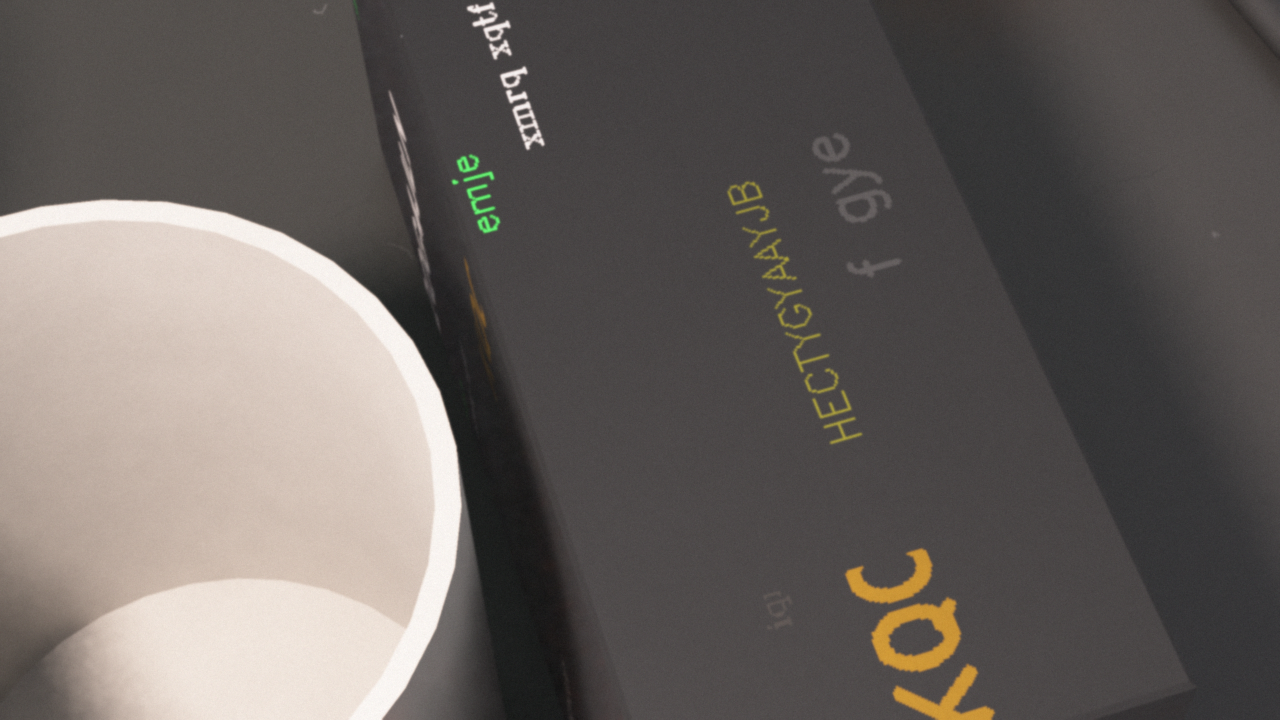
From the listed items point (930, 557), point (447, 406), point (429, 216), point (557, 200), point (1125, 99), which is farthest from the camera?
point (1125, 99)

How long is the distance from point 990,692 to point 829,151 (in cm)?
7.9

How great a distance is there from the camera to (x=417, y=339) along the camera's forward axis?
0.420 m

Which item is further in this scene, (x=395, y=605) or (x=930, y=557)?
(x=395, y=605)

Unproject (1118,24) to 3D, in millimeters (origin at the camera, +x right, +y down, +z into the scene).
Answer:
(89, -63, 452)

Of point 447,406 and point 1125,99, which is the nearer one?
point 447,406

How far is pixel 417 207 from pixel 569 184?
0.073 meters

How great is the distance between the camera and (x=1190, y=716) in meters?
0.380

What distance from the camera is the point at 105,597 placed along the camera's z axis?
386mm

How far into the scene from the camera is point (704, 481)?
29.6 centimetres

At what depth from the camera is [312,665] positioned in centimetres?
38.4

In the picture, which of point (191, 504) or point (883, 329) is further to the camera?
point (191, 504)

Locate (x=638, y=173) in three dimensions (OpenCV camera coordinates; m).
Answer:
(0.000, -0.025, 0.320)

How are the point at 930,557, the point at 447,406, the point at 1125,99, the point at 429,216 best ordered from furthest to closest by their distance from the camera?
the point at 1125,99 → the point at 447,406 → the point at 429,216 → the point at 930,557

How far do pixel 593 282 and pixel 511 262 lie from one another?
0.011 m

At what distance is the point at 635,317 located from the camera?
0.309 metres

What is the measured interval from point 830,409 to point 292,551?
115mm

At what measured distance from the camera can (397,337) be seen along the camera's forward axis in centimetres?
29.5

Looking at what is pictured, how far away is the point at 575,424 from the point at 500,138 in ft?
0.149

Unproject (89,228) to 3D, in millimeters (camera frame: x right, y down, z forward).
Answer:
(-70, -17, 307)

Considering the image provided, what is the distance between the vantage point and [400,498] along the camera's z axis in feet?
1.112

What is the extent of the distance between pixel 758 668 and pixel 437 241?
107mm

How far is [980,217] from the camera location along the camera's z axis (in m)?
0.431
